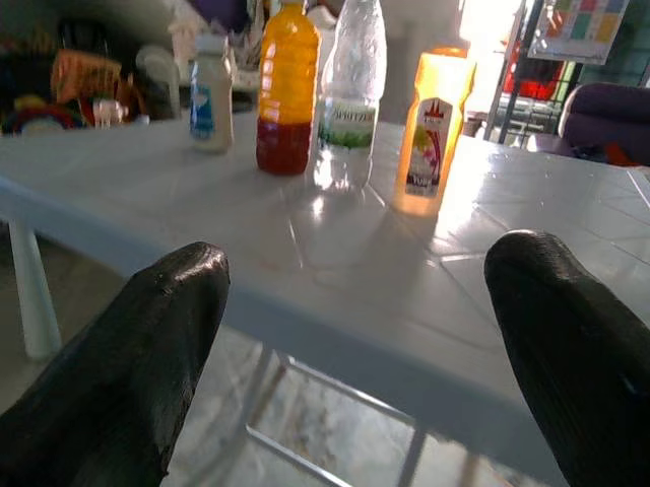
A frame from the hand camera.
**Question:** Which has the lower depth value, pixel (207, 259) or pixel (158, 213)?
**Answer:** Pixel (207, 259).

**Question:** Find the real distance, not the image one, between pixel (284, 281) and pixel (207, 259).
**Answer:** approx 7.0 in

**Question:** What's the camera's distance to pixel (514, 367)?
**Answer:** 3.6 in or so.

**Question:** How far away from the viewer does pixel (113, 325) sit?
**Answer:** Roughly 2.5 in from the viewpoint.

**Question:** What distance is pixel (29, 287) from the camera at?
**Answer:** The camera is 41.0 in from pixel (29, 287).

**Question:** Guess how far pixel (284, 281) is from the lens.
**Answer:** The depth is 10.6 in.

